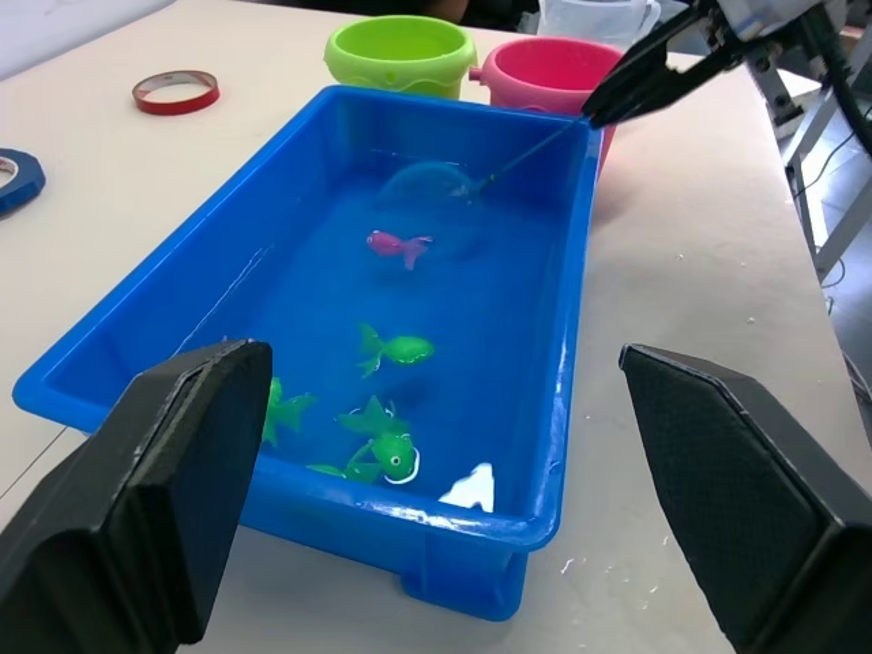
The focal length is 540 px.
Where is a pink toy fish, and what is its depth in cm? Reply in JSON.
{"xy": [383, 244], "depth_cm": 34.0}
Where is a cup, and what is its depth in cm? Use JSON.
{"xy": [425, 67], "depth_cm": 39.9}
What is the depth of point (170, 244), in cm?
25.1
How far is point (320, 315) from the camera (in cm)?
30.2
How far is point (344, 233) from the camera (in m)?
0.366
